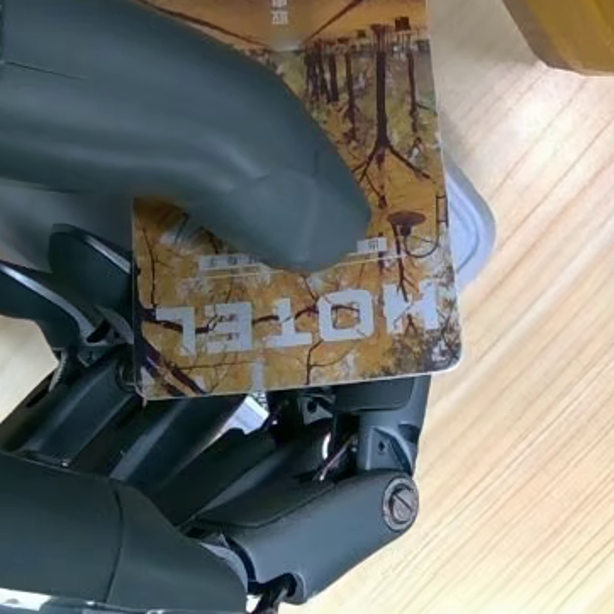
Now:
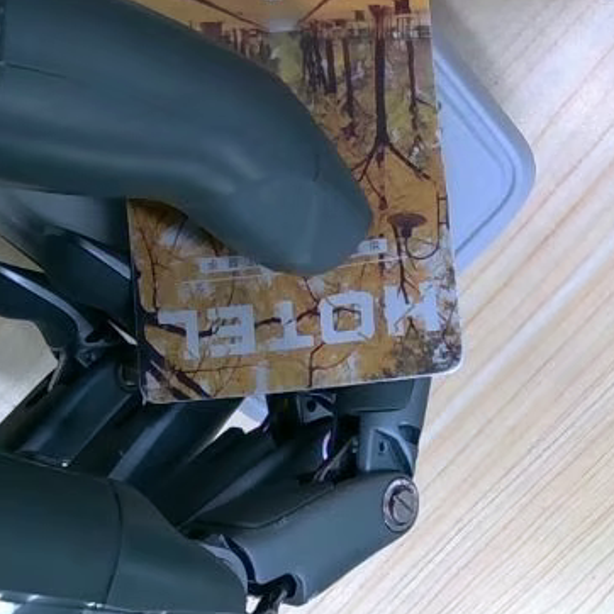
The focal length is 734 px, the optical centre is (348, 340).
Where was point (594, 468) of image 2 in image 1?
[550, 485]
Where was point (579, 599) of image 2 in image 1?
[538, 607]
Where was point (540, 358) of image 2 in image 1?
[500, 384]
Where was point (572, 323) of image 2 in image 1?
[528, 352]
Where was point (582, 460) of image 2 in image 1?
[539, 477]
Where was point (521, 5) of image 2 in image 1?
[481, 76]
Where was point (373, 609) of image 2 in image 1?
out of view
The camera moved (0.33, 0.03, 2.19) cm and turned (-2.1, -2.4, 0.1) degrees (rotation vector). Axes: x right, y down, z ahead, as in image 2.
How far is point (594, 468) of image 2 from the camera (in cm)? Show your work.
Match in image 1: (550, 485)
Lens distortion: small
With the camera's turn undone = (550, 485) rotated by (2.1, 2.4, -0.1) degrees = (582, 458)
Disparity in x = 582 - 594 = -12 px
Pixels from centre = 582 - 348 = 234 px
Depth = (focal length × move right - pixels from centre × move ahead) / disparity = (734 × 0.33 - 234 × 2.19) / (-12) = (242.22 - 512.46) / (-12) = -270.24 / (-12) = 22.5 cm
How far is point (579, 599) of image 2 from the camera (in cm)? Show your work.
Match in image 1: (538, 607)
Lens distortion: small
With the camera's turn undone = (538, 607) rotated by (2.1, 2.4, -0.1) degrees = (569, 579)
Disparity in y = 579 - 599 = -20 px
Pixels from centre = 579 - 340 = 239 px
Depth = (focal length × move down - pixels from centre × move ahead) / disparity = (734 × 0.03 - 239 × 2.19) / (-20) = (22.02 - 523.41) / (-20) = -501.39 / (-20) = 25.1 cm
